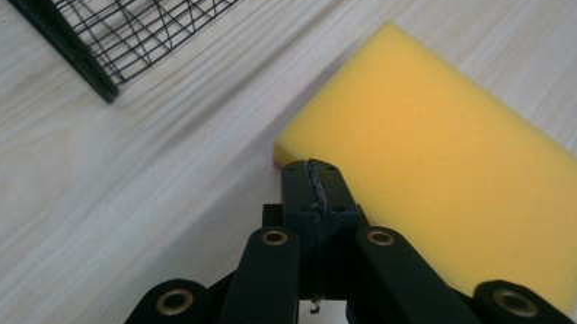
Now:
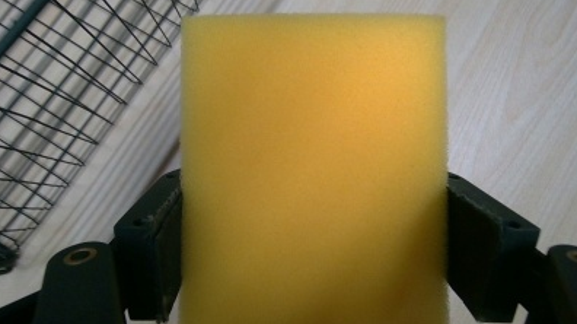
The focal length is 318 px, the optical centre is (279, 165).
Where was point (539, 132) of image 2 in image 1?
out of view
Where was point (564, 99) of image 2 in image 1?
out of view
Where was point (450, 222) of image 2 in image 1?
out of view
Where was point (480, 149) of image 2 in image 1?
out of view
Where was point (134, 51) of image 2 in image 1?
out of view
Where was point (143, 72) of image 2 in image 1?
out of view
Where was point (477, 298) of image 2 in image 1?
on the gripper
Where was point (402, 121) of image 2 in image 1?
out of view
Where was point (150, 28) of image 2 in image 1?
out of view
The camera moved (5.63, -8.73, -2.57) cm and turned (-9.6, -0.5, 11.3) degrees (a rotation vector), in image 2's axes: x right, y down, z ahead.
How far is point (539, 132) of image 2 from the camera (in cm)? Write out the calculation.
Same point in image 1: out of view, so can't triangulate
Estimated depth ≈ 17.6 cm
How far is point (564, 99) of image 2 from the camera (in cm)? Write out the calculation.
Same point in image 1: out of view, so can't triangulate
Estimated depth ≈ 17.8 cm
